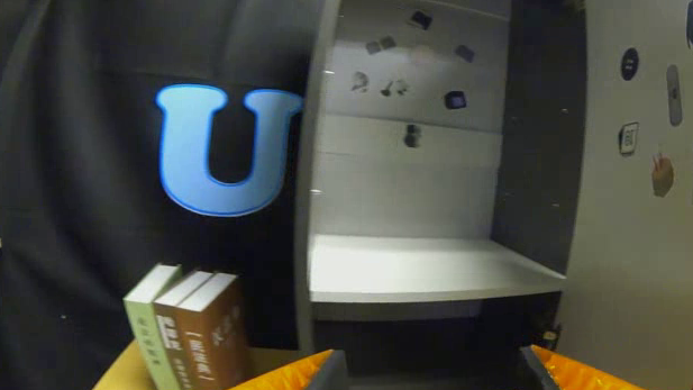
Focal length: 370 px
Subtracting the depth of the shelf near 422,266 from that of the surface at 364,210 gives 19.1 cm.
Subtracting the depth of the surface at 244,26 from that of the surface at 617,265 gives -41.2 cm.
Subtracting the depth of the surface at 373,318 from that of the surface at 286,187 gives 15.0 cm.
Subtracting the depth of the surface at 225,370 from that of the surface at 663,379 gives -27.5 cm.
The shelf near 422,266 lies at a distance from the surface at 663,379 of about 36.3 cm.
